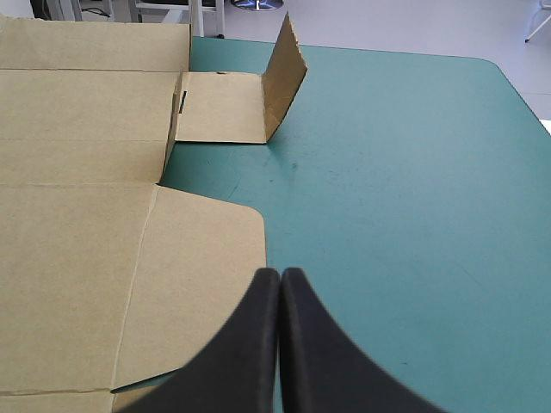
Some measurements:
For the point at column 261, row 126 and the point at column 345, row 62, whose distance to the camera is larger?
point at column 345, row 62

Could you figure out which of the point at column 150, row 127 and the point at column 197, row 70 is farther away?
point at column 197, row 70

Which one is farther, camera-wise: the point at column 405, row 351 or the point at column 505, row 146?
point at column 505, row 146

